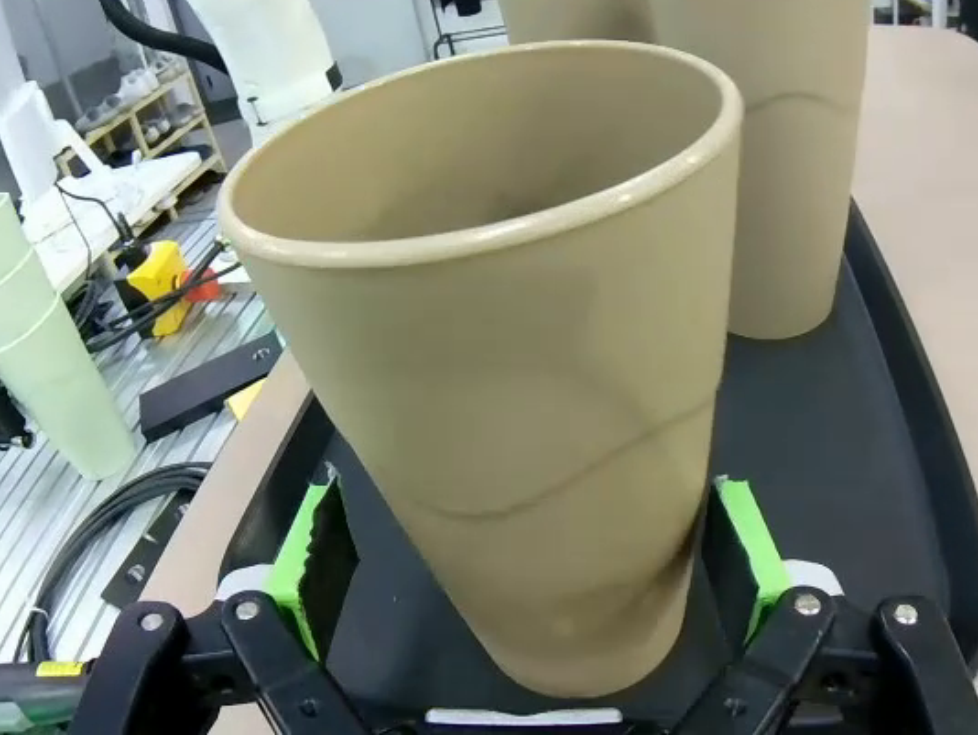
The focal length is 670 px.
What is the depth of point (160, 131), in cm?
282.0
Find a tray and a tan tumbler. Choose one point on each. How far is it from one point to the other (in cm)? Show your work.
Tray: pixel (854, 464), depth ≈ 21.5 cm
Tan tumbler: pixel (484, 248), depth ≈ 7.2 cm
Gap across the image ≈ 13.8 cm
Depth gap = 21.5 - 7.2 = 14.3 cm
Straight-line distance = sqrt(gap across the image^2 + depth gap^2) = sqrt(13.8^2 + 14.3^2) = 19.9 cm
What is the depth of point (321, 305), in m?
0.08
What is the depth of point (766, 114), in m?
0.21
